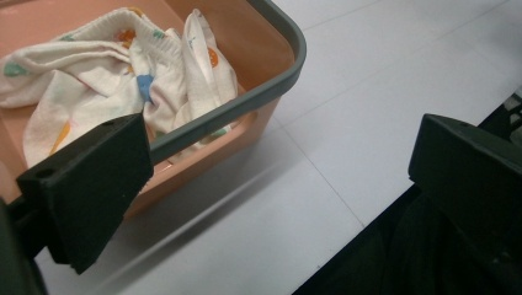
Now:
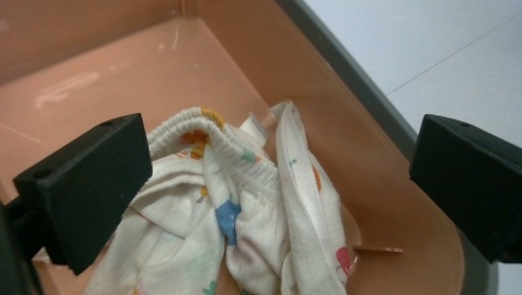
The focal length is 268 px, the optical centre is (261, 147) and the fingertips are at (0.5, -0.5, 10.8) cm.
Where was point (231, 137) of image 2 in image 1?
[146, 21]
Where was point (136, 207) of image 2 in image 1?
[74, 72]
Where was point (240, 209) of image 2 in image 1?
[155, 75]
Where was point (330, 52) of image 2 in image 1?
out of view
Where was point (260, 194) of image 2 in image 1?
[170, 64]
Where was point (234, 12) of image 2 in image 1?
out of view
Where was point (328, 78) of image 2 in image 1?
out of view
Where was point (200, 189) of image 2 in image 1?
[127, 67]
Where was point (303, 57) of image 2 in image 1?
out of view
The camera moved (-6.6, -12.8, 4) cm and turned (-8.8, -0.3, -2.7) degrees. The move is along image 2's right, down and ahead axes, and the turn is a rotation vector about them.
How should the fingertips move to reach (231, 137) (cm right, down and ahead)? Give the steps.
Match in image 1: (146, 21)
Lens distortion: small
Without the rotation = (146, 21) rotated by (8.8, 0.3, 2.7) degrees = (145, -39)
Shift in y = -39 - 137 = -176 px
Pixels from centre = -39 - 147 = -186 px
Depth = (focal length · move down - pixels from centre · move ahead) / shift = (268 · (-12.8) - (-186) · 4) / (-176) = (-3430.4 - (-744)) / (-176) = -2686.4 / (-176) = 15.3 cm
Right of the camera = (x - centre x) · depth / focal length = (231 - 261) · 15.3 / 268 = -1.7 cm
Down from the camera = (y - centre y) · depth / focal length = (137 - 147) · 15.3 / 268 = -0.6 cm
From the fingertips = (right, down, depth) - fingertips = (-1.7, -0.6, 15.3) - (0.5, -0.5, 10.8) = (-2.2, -0.1, 4.5) cm
Is that point where the fingertips would close? no
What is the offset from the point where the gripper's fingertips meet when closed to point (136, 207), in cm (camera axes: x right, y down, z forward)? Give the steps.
Match in image 1: (74, 72)
Lens distortion: small
Without the rotation = (74, 72) rotated by (8.8, 0.3, 2.7) degrees = (70, 16)
Shift in y = 16 - 207 = -191 px
Pixels from centre = 16 - 147 = -131 px
Depth = (focal length · move down - pixels from centre · move ahead) / shift = (268 · (-12.8) - (-131) · 4) / (-191) = (-3430.4 - (-524)) / (-191) = -2906.4 / (-191) = 15.2 cm
Right of the camera = (x - centre x) · depth / focal length = (136 - 261) · 15.2 / 268 = -7.1 cm
Down from the camera = (y - centre y) · depth / focal length = (207 - 147) · 15.2 / 268 = 3.4 cm
From the fingertips = (right, down, depth) - fingertips = (-7.1, 3.4, 15.2) - (0.5, -0.5, 10.8) = (-7.6, 3.9, 4.4) cm
Is that point where the fingertips would close? no
